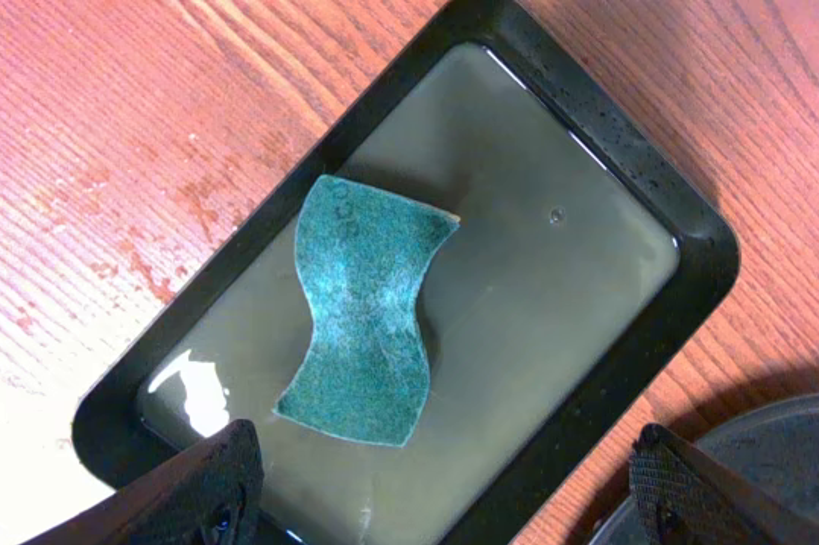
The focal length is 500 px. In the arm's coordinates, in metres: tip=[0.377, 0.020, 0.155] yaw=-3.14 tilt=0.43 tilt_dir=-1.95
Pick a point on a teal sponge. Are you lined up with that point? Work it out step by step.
Teal sponge: pixel (363, 310)
Going straight down, the gripper lands at: (394, 329)
Gap right in the image ≈ -0.014 m
Gap up in the image ≈ 0.009 m
Image right, in the arm's axes = (cos(yaw), sin(yaw)) = (cos(-3.14), sin(-3.14)) = (-1.000, -0.002)
Image up, in the arm's axes = (-sin(yaw), cos(yaw)) = (0.002, -1.000)
Move = gap right × image right + gap up × image up = -0.014 × (-1.000, -0.002) + 0.009 × (0.002, -1.000) = (0.014, -0.009) m
Target = tip + move = (0.377, 0.020) + (0.014, -0.009) = (0.391, 0.011) m
Distance to move = √(0.014² + (-0.009)²) = 0.017 m
Lined up (within 0.02 m)? 0.017 < 0.02, so yes
